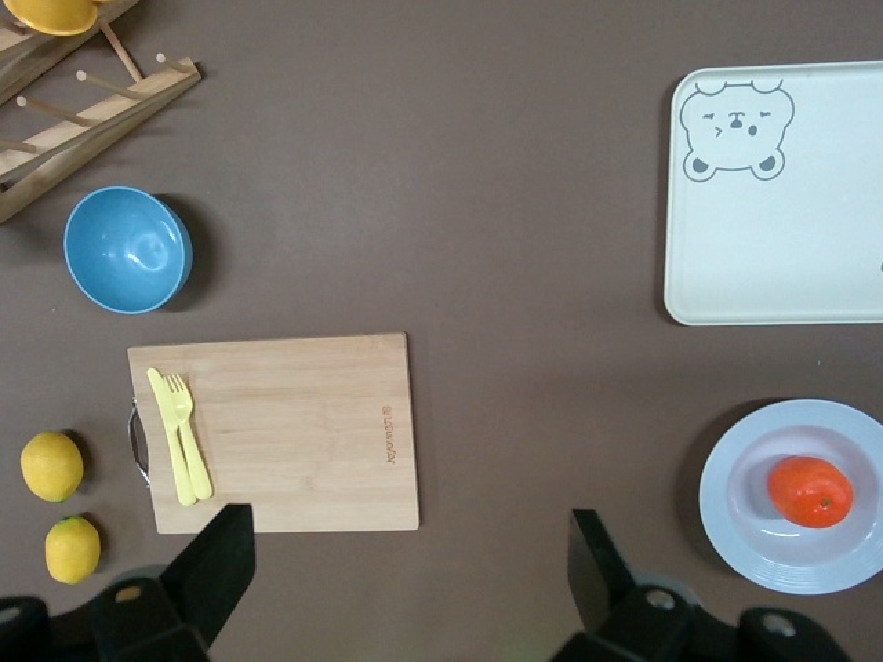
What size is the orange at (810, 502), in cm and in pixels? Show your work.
Actual size ≈ 7.6 cm
Endpoints: (810, 457), (810, 527)
Apparent size = 527 - 457 = 70 px
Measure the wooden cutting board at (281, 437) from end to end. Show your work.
Actual size ≈ 32.1 cm
Endpoints: (148, 444), (411, 431)
Apparent size = sqrt((411 - 148)^2 + (444 - 431)^2) = 263 px
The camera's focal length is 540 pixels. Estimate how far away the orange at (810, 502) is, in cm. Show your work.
Depth = focal length * actual size / apparent size = 540 * 7.6 / 70 = 58.6 cm
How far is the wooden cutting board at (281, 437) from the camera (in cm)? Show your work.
Depth = focal length * actual size / apparent size = 540 * 32.1 / 263 = 65.9 cm
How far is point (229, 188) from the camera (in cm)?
60.0
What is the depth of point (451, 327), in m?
0.61
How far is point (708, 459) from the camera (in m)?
0.60
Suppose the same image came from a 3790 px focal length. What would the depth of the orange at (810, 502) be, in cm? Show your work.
Depth = focal length * actual size / apparent size = 3790 * 7.6 / 70 = 411.5 cm
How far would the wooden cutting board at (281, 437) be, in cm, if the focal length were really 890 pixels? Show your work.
Depth = focal length * actual size / apparent size = 890 * 32.1 / 263 = 108.6 cm
